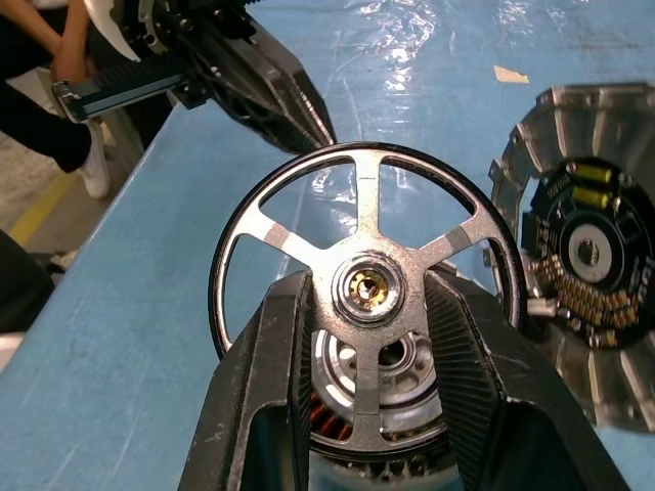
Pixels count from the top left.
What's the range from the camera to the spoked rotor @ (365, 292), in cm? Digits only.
9.5
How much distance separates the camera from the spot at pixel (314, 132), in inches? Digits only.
5.5
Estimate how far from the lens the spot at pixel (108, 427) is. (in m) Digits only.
0.169
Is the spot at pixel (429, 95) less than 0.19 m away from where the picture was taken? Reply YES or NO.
NO
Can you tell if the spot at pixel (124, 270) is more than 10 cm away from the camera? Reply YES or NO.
YES
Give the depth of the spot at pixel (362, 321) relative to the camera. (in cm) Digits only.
9.4
